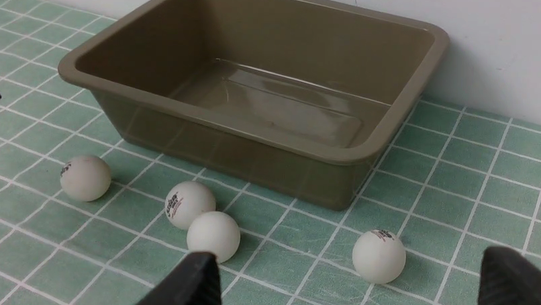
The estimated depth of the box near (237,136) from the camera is 0.474 metres.
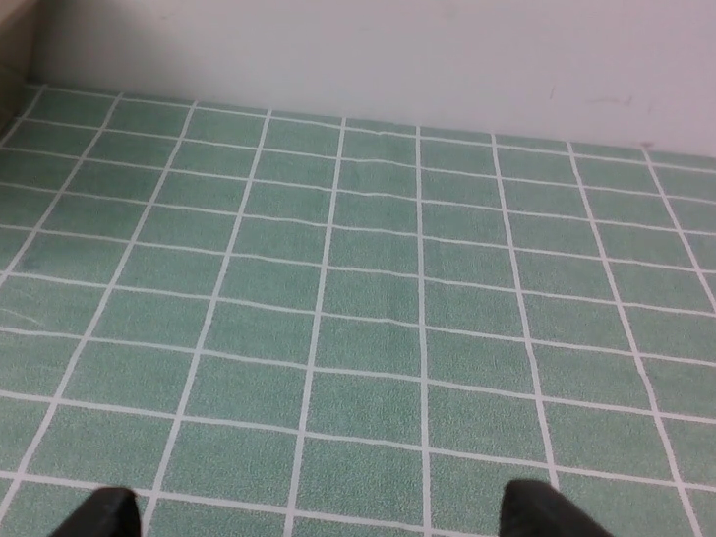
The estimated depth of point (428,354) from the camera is 0.394 metres.
